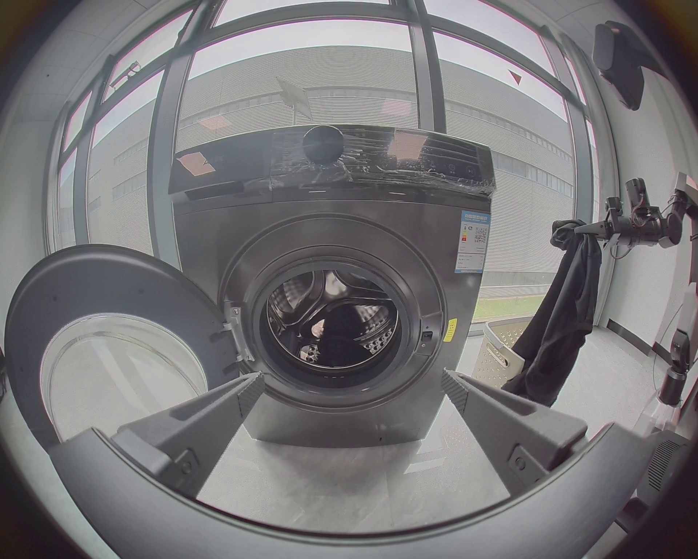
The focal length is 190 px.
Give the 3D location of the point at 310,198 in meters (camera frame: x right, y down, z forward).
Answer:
(-0.057, -0.121, 0.269)

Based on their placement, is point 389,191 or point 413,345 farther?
point 413,345

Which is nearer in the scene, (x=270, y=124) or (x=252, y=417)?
(x=252, y=417)

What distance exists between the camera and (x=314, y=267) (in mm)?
313

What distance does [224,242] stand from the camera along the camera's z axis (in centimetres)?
28.8

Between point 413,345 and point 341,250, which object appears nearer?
point 341,250

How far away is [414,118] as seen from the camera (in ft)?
2.489

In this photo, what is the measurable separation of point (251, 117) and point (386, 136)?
0.993m

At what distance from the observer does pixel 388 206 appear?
0.276 meters

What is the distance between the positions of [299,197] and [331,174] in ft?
0.195

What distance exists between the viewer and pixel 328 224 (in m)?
0.287

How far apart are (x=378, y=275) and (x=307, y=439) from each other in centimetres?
55.7

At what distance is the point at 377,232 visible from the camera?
0.292 m

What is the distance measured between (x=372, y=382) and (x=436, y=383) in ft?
0.532

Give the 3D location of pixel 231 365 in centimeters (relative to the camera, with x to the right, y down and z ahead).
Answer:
(-22.9, 16.9, 31.3)

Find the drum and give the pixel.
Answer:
[330,328]

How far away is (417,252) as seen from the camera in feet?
0.993

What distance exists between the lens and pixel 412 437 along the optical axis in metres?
0.491
